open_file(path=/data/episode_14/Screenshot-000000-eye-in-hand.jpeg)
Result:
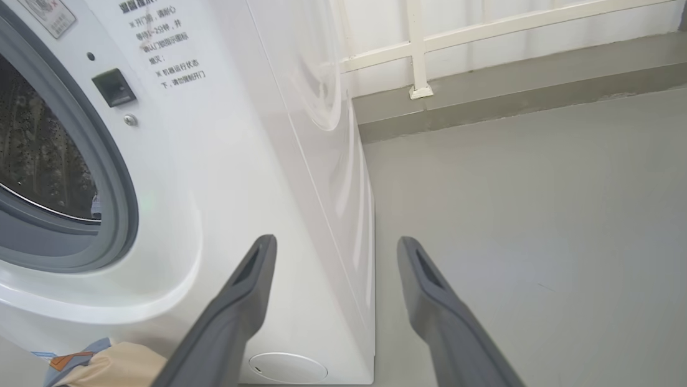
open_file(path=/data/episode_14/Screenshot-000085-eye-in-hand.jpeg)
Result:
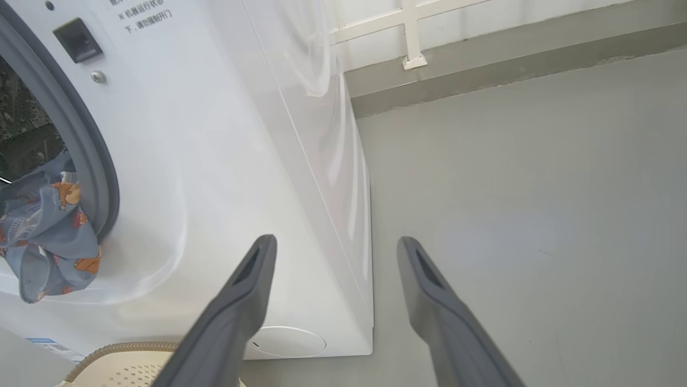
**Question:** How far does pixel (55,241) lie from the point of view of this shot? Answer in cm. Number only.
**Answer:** 23.7

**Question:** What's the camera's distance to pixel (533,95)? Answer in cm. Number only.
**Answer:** 67.0

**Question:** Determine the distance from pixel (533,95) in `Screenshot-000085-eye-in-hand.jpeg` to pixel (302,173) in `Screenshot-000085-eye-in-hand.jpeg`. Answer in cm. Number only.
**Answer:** 66.1

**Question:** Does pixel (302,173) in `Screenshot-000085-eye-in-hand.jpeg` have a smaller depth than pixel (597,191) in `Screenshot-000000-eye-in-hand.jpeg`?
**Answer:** Yes.

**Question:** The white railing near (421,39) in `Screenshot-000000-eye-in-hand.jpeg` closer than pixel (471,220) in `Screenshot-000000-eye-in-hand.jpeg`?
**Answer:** No.

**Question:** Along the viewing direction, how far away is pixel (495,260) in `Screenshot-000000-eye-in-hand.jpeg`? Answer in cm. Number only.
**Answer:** 48.0

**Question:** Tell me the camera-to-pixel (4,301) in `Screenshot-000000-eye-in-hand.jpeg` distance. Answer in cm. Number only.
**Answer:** 32.2

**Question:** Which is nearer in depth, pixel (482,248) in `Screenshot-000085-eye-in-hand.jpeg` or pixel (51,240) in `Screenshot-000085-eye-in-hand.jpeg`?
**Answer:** pixel (51,240) in `Screenshot-000085-eye-in-hand.jpeg`

